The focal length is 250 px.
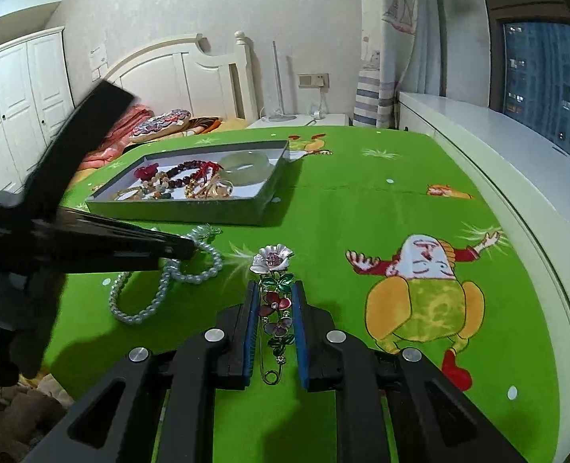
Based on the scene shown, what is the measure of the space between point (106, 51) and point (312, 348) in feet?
7.784

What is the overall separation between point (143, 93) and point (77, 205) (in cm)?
151.2

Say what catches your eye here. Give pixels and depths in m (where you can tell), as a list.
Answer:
- pillow [161,123]: 1.073 m
- white ledge [492,133]
- green cartoon-print cloth [353,204]: 0.254 m
- flower brooch [275,263]: 0.126 m
- grey tray [193,208]: 0.243 m

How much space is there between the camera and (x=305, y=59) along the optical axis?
1.118 m

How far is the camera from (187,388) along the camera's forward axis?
0.050m

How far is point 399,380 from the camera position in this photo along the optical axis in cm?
5.9

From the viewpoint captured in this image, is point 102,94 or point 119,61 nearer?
point 102,94

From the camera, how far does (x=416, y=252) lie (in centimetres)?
19.0

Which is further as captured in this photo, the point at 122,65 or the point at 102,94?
the point at 122,65

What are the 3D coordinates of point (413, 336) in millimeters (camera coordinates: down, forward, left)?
(67, 132, -83)

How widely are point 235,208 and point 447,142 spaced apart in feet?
1.305

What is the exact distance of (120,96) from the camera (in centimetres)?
9.5

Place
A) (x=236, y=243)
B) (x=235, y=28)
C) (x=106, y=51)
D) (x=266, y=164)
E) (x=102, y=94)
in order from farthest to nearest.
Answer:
(x=106, y=51), (x=235, y=28), (x=266, y=164), (x=236, y=243), (x=102, y=94)

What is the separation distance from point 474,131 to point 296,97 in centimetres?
119.5

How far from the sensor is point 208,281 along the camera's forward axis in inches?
7.47

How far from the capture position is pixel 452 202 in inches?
9.41

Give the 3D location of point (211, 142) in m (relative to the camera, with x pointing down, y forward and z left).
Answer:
(-0.201, 0.512, 0.164)

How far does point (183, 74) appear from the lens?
4.077ft
